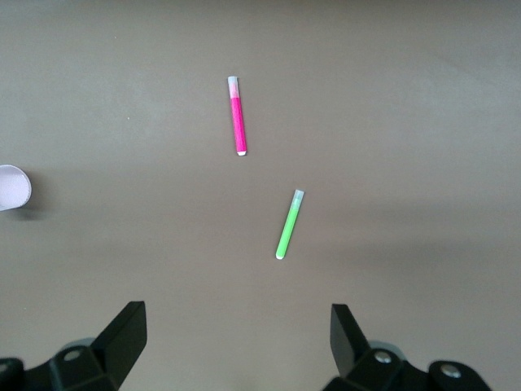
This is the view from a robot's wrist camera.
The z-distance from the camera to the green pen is 57.0 cm.
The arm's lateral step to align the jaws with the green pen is 6.3 cm to the right.
